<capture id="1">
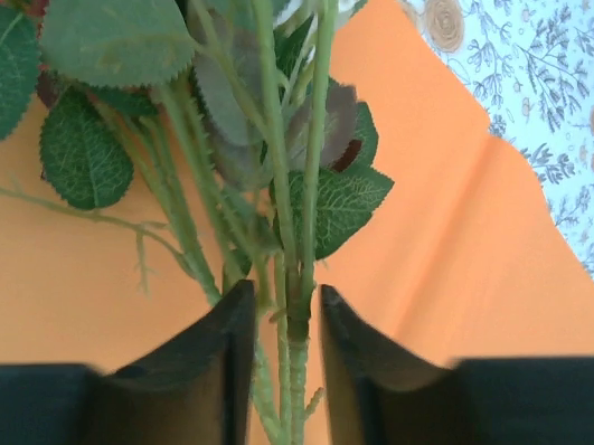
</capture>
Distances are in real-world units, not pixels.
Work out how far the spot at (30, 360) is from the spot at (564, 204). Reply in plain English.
A straight line from the spot at (30, 360) to the spot at (564, 204) would be 40.6cm long.
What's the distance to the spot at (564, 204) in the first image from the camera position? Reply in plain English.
The camera is separated from the spot at (564, 204) in the first image by 38.4cm.
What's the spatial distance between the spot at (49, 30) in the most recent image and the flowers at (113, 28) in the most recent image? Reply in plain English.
Between the spot at (49, 30) in the most recent image and the flowers at (113, 28) in the most recent image, the distance is 1.5cm.
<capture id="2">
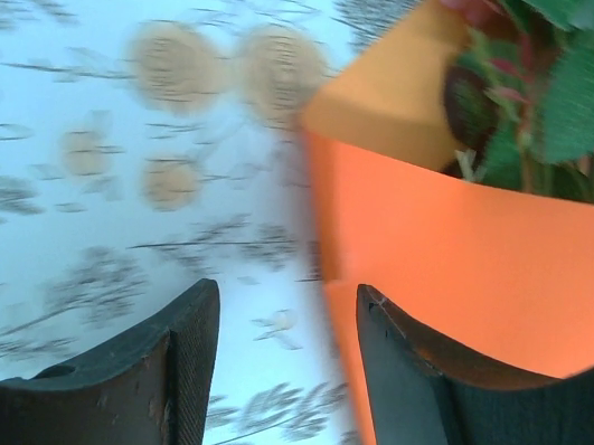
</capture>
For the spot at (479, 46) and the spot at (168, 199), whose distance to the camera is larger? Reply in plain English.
Of the two, the spot at (479, 46) and the spot at (168, 199), the farther is the spot at (479, 46).
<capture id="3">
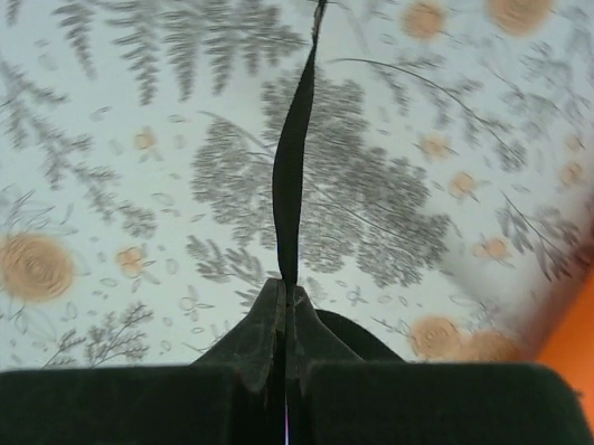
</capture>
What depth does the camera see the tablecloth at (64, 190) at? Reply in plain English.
The camera depth at the tablecloth at (64, 190) is 23.1cm.
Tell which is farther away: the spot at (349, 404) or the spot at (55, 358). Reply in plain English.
Given the spot at (349, 404) and the spot at (55, 358), the farther one from the lens is the spot at (55, 358).
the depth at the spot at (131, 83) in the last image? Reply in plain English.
The range from the camera to the spot at (131, 83) in the last image is 22.6cm.
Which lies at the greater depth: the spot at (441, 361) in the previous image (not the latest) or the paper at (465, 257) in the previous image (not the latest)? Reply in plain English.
Comparing the spot at (441, 361) in the previous image (not the latest) with the paper at (465, 257) in the previous image (not the latest), the object at greater depth is the paper at (465, 257) in the previous image (not the latest).
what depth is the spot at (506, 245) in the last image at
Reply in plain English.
From the lens, the spot at (506, 245) in the last image is about 27.4cm away.
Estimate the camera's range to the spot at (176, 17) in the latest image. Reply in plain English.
The spot at (176, 17) in the latest image sits 22.2cm from the camera.
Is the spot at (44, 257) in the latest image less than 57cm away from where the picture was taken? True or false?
True
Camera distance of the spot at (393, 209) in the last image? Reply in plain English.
The image puts the spot at (393, 209) in the last image at a depth of 25.9cm.
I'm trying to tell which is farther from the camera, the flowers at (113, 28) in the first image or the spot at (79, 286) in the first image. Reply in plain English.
When the flowers at (113, 28) in the first image and the spot at (79, 286) in the first image are compared by camera distance, the farther is the spot at (79, 286) in the first image.
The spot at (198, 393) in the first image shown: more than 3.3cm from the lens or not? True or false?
True
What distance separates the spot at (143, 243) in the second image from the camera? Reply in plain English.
The distance between the lens and the spot at (143, 243) in the second image is 14.0cm.
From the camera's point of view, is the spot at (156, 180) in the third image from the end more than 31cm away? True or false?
False
